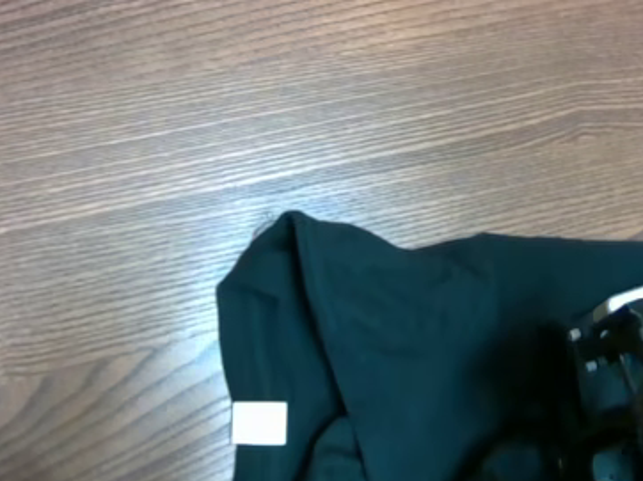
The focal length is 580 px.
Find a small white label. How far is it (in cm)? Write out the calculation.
Pixel: (256, 416)
Opposite edges: (231, 423), (286, 423)
Span in pixels = 286 - 231 = 55 px
Physical span: about 3.5 cm
Depth = focal length * physical span / span in pixels = 580 * 3.5 / 55 = 36.9 cm
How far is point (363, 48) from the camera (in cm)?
41.5
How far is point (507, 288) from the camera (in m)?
0.419
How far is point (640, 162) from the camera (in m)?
0.466
